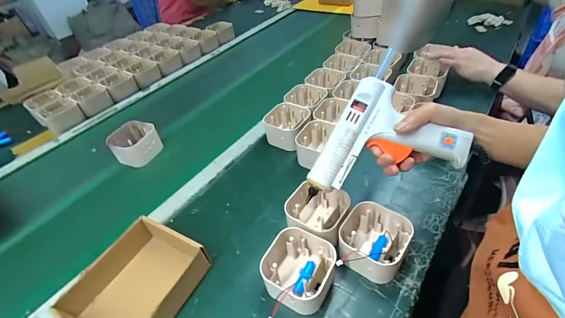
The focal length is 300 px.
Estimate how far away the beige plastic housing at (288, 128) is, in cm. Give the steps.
Opposite edges: (293, 104), (273, 146)
Actual size ≈ 10.4 cm
Size in the image = √((293 − 273)² + (146 − 104)²) = 47 px
Distance from the camera = focal length × actual size ÷ size in the image = 300 × 10.4 ÷ 47 = 66.4 cm
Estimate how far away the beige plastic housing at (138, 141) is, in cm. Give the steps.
Opposite edges: (114, 155), (154, 126)
Actual size ≈ 11.8 cm
Size in the image = √((154 − 114)² + (155 − 126)²) = 49 px
Distance from the camera = focal length × actual size ÷ size in the image = 300 × 11.8 ÷ 49 = 72.2 cm
